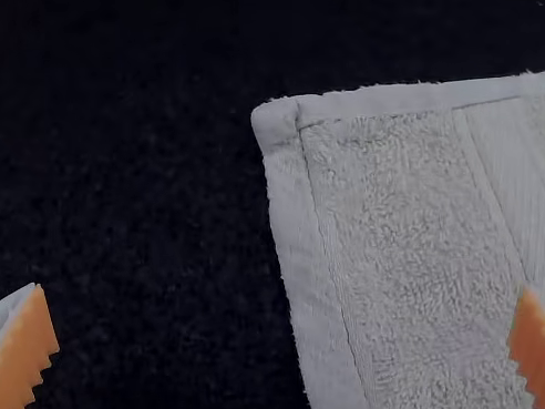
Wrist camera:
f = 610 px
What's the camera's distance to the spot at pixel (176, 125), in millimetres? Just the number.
171
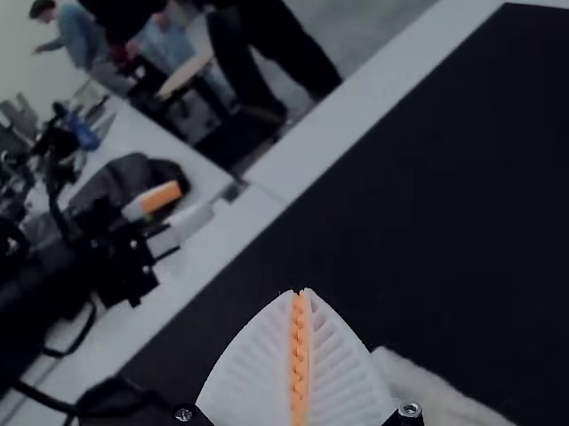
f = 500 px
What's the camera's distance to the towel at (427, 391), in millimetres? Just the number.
337
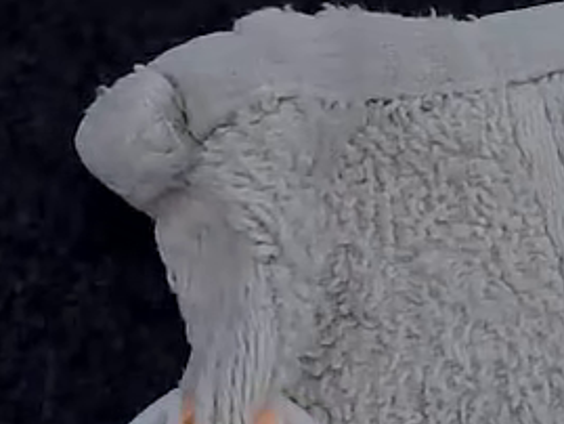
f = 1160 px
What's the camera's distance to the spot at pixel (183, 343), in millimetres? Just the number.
120
